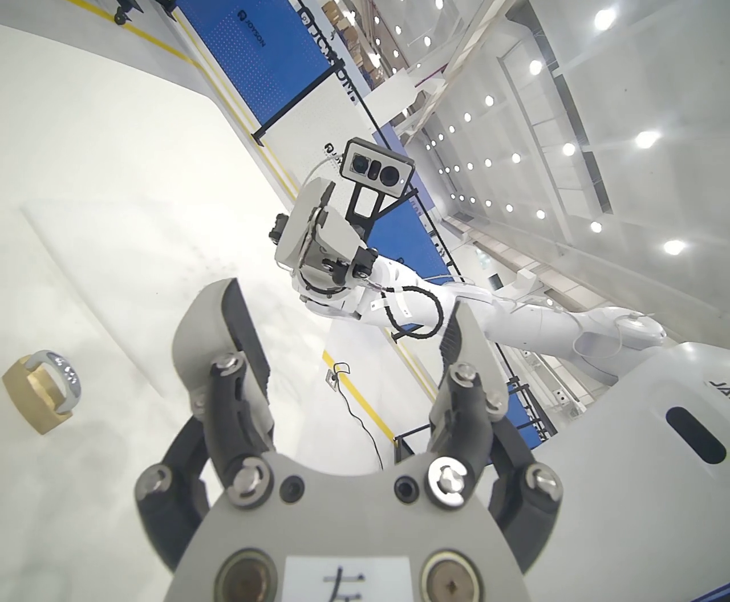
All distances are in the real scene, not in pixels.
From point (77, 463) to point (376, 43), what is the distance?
6.863m

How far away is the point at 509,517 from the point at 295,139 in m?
3.157

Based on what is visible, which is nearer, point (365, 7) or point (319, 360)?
point (319, 360)

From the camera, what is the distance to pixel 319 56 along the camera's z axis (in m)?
2.352

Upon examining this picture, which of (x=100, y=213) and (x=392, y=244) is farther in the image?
(x=392, y=244)

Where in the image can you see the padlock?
[39, 387]

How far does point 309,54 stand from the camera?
7.705 ft

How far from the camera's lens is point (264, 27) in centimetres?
227.3

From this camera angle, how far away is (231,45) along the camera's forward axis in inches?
92.36

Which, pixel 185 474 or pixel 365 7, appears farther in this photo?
pixel 365 7

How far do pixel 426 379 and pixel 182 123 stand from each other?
383.7cm

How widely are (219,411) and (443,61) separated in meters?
5.786

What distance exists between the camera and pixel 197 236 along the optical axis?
371 mm

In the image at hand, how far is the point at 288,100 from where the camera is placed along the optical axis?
2.523m

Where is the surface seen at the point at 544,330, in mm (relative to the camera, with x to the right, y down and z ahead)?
(301, 46, 421)

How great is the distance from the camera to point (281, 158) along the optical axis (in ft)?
9.065

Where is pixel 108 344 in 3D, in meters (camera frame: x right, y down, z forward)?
(-0.205, 0.036, 0.217)

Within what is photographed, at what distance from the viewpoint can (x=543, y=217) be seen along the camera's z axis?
16.538ft
